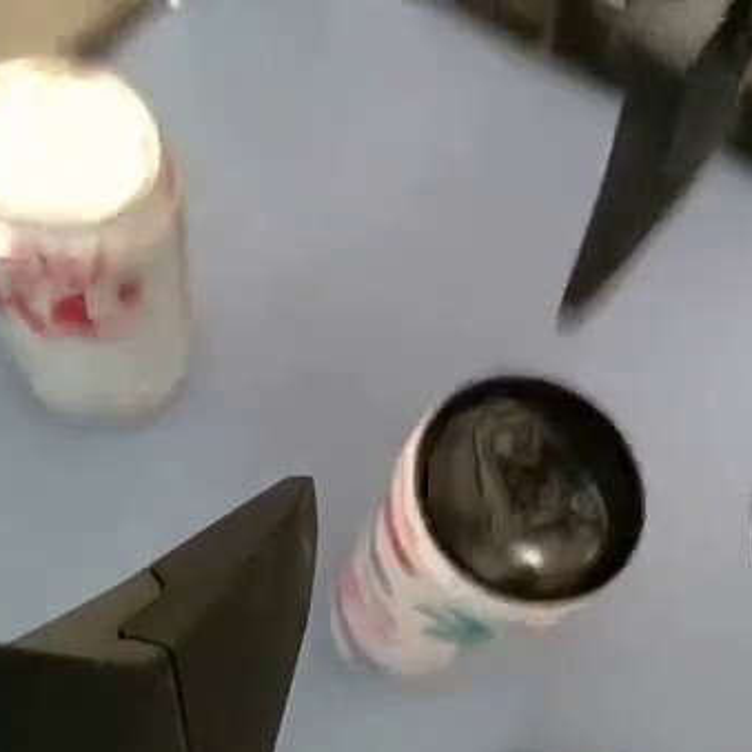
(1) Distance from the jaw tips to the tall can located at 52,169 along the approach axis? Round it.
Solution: ~11 centimeters
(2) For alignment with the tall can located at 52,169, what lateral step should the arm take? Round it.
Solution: left: 13 centimeters
